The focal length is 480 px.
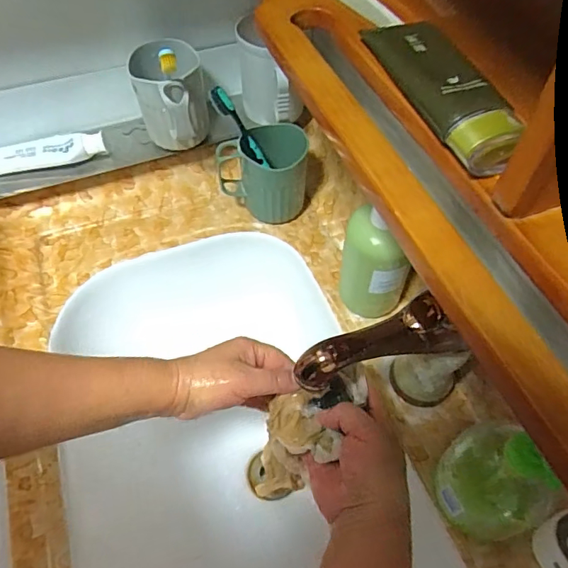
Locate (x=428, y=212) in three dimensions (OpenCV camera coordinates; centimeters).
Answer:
(8.5, -4.2, 28.2)

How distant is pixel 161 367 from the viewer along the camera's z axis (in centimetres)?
39.0

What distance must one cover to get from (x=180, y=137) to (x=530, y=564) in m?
0.58

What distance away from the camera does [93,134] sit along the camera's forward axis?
0.63 m

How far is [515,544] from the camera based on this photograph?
429mm

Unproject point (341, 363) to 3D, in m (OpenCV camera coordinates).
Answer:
(0.043, 0.060, 0.358)

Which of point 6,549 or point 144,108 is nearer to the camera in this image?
point 6,549

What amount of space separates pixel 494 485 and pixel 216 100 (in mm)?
487

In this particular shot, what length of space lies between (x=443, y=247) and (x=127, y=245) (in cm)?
48.2

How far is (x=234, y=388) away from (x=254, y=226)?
305 mm

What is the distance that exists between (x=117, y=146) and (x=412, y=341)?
0.50m

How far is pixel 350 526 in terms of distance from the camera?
32.5 centimetres

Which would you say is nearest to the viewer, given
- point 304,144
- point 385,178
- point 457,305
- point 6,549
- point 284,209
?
point 457,305

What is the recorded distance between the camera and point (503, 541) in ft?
1.42

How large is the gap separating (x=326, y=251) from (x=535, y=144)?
1.275ft

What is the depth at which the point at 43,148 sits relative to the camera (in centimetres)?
62.4

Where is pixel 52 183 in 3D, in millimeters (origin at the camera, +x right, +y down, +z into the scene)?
(-308, -133, 637)

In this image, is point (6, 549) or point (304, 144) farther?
point (304, 144)

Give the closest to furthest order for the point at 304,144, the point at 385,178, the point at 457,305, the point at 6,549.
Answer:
the point at 457,305 < the point at 385,178 < the point at 6,549 < the point at 304,144

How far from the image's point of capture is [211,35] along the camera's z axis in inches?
24.62

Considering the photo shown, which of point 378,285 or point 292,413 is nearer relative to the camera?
point 292,413

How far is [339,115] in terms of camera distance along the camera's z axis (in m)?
0.34

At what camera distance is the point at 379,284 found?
0.50 m
